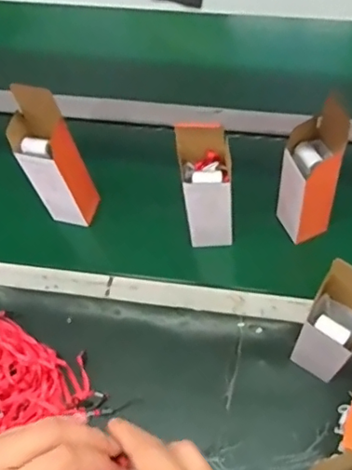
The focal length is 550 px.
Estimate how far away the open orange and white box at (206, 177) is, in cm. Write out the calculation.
Edge pixels: (198, 123), (218, 247)
Real size ≈ 18.0 cm
Size in pixels = √((218 − 198)² + (247 − 123)²) = 126 px
Depth = focal length × real size ÷ size in pixels = 550 × 18.0 ÷ 126 = 78.6 cm
